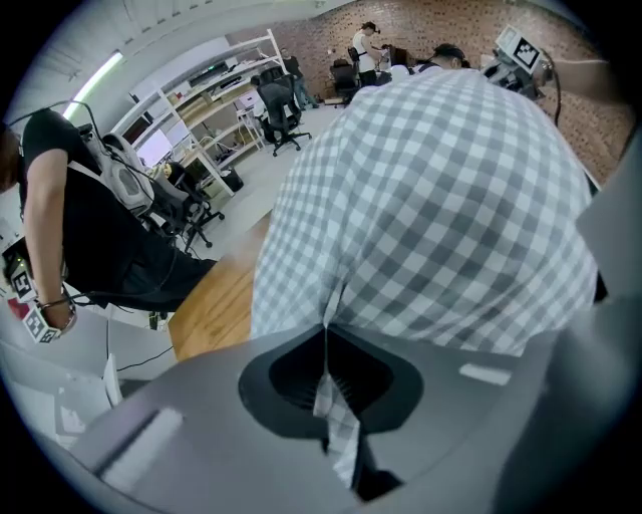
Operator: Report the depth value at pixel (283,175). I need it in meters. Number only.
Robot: 1.87
